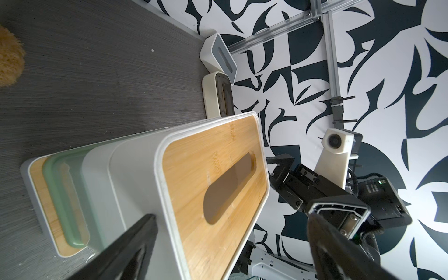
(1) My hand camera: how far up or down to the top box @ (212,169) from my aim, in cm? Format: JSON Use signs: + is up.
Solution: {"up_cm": 0.2}
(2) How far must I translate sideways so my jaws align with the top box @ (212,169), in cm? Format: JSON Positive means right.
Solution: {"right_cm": -1.3}
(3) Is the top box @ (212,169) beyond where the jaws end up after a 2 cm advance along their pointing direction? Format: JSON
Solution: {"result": true}
